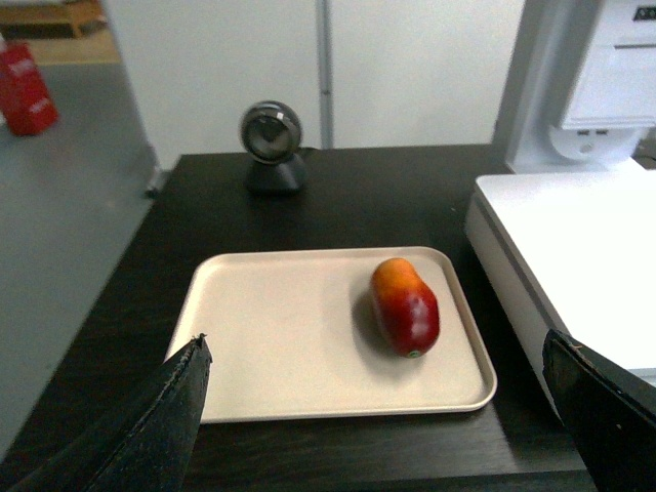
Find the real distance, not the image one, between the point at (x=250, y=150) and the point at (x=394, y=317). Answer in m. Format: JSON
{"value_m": 0.362}
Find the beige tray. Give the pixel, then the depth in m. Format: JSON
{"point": [288, 339], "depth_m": 0.416}
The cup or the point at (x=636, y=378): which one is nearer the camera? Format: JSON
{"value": null}
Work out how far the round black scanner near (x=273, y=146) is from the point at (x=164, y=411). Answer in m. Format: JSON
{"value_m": 0.563}
